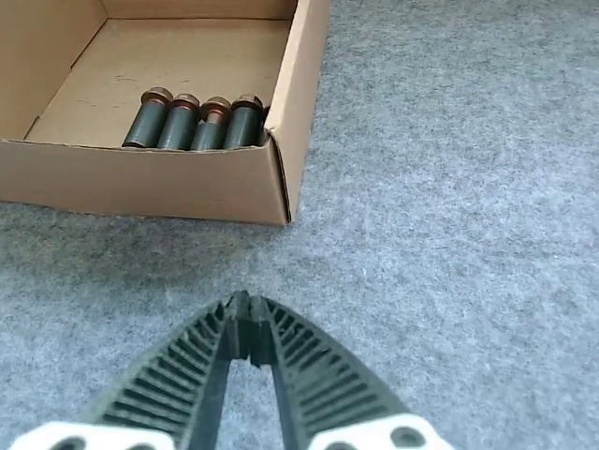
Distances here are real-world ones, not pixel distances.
Between the spot at pixel (x=496, y=372) and the spot at pixel (x=396, y=177), the distance is 10.1 cm.
A string stretched from the spot at pixel (x=102, y=163) to the spot at pixel (x=228, y=410) would measure 11.5 cm.
The distance between the lens and the spot at pixel (x=503, y=425) is 15.5 cm.
Seen from the camera, the spot at pixel (x=228, y=410) lies at a depth of 17.0 cm.
From where the picture was taken, the spot at pixel (x=396, y=177) is about 22.0 cm away.
Along the camera's viewing axis, the spot at pixel (x=521, y=28) is 27.6 cm out.
Relative to the camera, the spot at pixel (x=507, y=16) sits at a depth of 28.5 cm.
